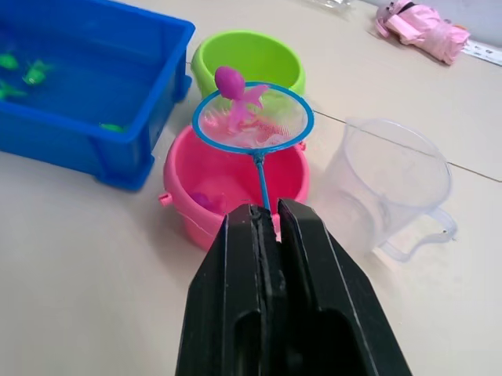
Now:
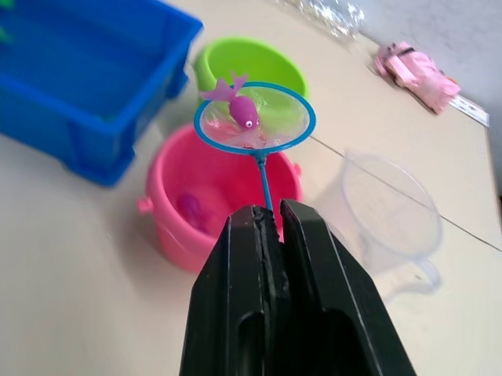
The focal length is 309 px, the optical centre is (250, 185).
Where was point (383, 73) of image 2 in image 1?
[384, 34]
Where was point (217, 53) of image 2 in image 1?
[210, 50]
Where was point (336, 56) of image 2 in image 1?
[333, 27]
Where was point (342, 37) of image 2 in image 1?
[337, 7]
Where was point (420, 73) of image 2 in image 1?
[424, 26]
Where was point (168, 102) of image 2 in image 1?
[176, 105]
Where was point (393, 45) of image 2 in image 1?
[391, 3]
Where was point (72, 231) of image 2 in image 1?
[111, 233]
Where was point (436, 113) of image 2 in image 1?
[448, 64]
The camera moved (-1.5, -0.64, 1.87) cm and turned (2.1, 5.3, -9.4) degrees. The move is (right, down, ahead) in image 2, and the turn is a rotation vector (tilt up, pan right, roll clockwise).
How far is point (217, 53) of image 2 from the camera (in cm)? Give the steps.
Match in image 1: (210, 50)
Lens distortion: small
With the camera's turn undone = (210, 50) rotated by (-2.1, -5.3, 9.4) degrees = (203, 55)
Parallax in x = 203 - 217 = -14 px
Pixels from centre = 203 - 250 = -47 px
Depth = (focal length * move right - pixels from centre * move ahead) / parallax = (309 * (-1.5) - (-47) * 1.87) / (-14) = (-463.5 - (-87.89)) / (-14) = -375.61 / (-14) = 26.8 cm
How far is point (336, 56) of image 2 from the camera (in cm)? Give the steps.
Match in image 1: (333, 27)
Lens distortion: small
With the camera's turn undone = (333, 27) rotated by (-2.1, -5.3, 9.4) degrees = (325, 57)
Parallax in x = 325 - 336 = -11 px
Pixels from centre = 325 - 250 = 75 px
Depth = (focal length * move right - pixels from centre * move ahead) / parallax = (309 * (-1.5) - 75 * 1.87) / (-11) = (-463.5 - 140.25) / (-11) = -603.75 / (-11) = 54.9 cm
